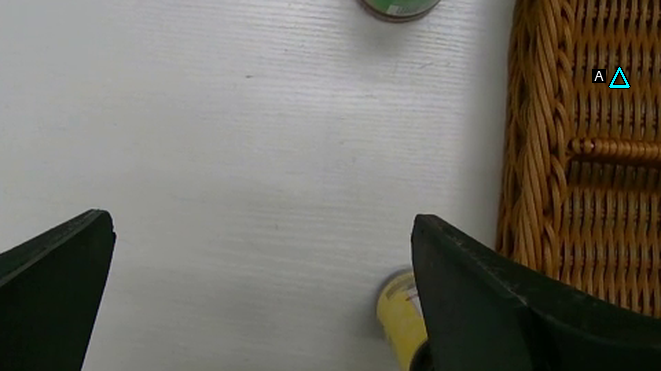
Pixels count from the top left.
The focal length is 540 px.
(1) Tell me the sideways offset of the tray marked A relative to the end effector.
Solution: Right: 7.3 inches.
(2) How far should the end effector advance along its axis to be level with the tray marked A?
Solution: 5.4 inches.
